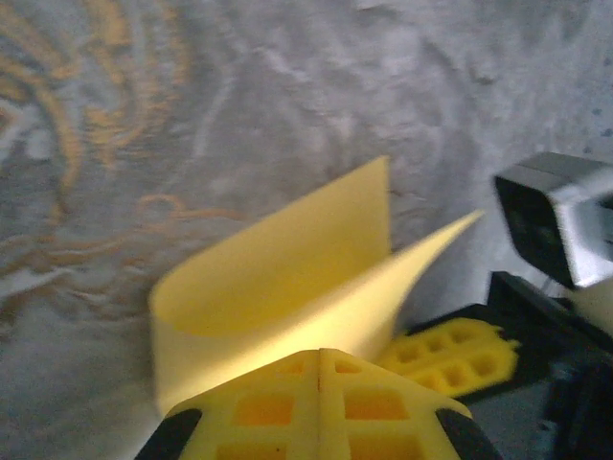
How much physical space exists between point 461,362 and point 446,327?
0.074 feet

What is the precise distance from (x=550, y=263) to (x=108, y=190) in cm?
14.7

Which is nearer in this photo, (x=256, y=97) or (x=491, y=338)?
(x=256, y=97)

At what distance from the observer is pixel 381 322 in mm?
155

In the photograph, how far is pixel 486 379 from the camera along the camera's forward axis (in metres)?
0.132

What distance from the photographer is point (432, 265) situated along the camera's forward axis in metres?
0.185

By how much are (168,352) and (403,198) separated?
102 mm

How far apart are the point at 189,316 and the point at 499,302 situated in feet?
0.530

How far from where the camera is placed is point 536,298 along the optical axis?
167 millimetres

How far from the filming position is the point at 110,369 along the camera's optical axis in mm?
74

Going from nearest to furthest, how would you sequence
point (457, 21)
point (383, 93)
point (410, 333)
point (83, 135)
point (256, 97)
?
point (83, 135)
point (256, 97)
point (383, 93)
point (457, 21)
point (410, 333)

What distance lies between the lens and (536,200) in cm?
13.0

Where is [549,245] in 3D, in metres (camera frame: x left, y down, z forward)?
(-0.087, 0.006, 0.136)

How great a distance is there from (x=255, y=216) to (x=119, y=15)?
0.158ft

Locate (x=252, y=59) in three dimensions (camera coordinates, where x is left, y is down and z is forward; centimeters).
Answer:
(1.3, -3.7, 8.1)

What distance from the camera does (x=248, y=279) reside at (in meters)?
0.094

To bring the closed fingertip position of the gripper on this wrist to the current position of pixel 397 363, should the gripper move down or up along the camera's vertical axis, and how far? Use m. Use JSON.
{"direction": "down", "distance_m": 0.020}

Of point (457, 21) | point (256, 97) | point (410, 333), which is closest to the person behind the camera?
point (256, 97)

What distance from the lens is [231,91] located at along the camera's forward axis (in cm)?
7.9

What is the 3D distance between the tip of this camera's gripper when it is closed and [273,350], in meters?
0.016

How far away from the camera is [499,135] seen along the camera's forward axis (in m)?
0.215

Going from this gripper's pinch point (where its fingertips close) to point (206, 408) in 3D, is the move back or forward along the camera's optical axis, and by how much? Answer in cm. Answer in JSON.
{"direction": "back", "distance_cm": 2.9}

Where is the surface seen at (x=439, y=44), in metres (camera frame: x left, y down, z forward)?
(-0.048, -0.070, 0.140)

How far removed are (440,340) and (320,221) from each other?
0.086m

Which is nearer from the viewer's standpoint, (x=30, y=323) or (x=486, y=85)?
(x=30, y=323)

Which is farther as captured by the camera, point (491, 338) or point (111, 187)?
point (491, 338)

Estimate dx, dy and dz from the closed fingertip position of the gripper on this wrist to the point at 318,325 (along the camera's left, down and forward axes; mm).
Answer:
(-1, -5, 27)
